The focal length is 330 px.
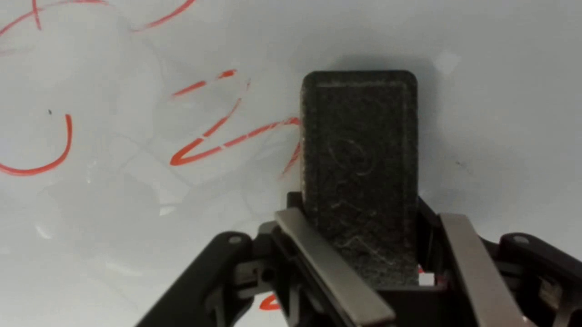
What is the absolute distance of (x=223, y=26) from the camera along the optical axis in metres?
0.179

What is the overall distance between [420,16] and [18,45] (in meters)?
0.230

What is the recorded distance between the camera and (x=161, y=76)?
187 millimetres

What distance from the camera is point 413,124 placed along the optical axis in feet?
0.455

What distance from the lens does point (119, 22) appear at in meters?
0.189

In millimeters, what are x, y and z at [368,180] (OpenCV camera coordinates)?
(31, 6, 138)

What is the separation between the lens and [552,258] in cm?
10.8

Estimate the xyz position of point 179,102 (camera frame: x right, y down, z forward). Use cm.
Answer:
(-6.3, -3.5, 18.6)

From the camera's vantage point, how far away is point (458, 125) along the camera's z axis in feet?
0.538

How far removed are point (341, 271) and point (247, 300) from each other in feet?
0.137

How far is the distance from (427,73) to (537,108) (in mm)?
53

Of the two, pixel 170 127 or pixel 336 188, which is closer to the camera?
pixel 336 188

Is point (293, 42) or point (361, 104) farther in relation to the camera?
point (293, 42)

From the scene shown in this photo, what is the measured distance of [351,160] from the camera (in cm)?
13.8

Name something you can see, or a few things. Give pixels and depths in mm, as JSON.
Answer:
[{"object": "eraser", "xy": [359, 136], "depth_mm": 137}]

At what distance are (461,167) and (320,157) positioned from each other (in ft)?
0.253

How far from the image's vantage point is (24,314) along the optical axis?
8.49 inches

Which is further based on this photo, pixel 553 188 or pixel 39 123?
pixel 39 123
